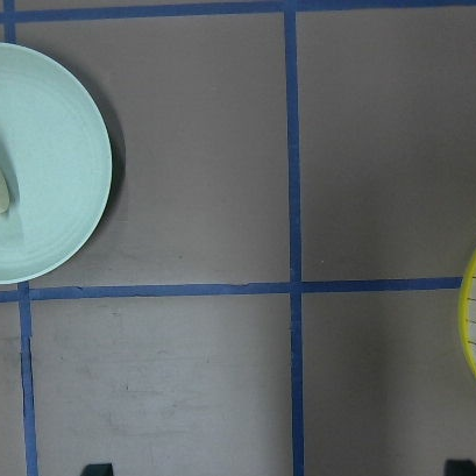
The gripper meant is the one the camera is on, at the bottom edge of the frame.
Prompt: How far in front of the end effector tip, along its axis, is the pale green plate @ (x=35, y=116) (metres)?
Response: 0.325m

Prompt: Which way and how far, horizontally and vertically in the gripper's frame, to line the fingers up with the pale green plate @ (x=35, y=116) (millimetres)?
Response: Left by 184mm, then up by 167mm

